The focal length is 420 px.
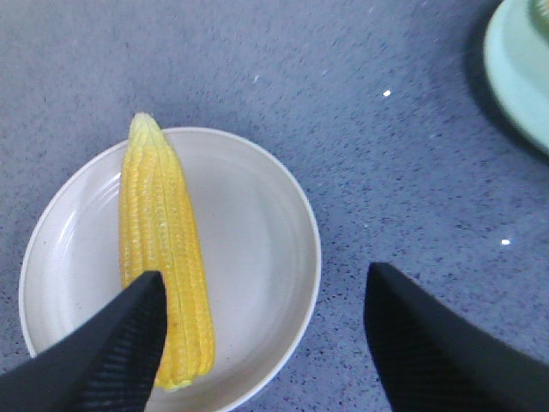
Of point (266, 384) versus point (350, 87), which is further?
point (350, 87)

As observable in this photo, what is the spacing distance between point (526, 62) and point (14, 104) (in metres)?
0.425

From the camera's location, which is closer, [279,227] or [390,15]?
[279,227]

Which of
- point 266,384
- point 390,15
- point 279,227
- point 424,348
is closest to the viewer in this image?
point 424,348

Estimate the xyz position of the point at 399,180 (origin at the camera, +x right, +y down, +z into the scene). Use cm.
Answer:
(9.8, -0.4, 30.6)

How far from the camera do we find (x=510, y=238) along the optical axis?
281 mm

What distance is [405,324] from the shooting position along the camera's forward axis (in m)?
0.093

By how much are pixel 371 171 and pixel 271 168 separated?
75 millimetres

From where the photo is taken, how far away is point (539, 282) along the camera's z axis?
0.267 m

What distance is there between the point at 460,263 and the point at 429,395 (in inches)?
8.53

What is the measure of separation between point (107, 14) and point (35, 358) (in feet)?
1.328

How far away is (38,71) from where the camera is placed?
388mm

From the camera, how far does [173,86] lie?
366 millimetres

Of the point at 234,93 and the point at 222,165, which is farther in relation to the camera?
the point at 234,93

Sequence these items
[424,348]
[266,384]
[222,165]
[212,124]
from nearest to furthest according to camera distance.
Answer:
[424,348], [266,384], [222,165], [212,124]

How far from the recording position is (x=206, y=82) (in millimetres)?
364

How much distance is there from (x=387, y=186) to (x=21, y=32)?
37.2 cm

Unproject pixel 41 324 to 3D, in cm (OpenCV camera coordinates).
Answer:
(-13.6, 8.5, 26.2)

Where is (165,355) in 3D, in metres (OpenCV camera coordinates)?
(-0.054, 0.093, 0.235)

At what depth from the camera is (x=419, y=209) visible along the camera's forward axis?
295 mm

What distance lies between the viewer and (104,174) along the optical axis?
1.013 ft

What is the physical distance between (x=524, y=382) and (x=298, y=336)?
187mm

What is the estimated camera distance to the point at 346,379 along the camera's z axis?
25.2 centimetres
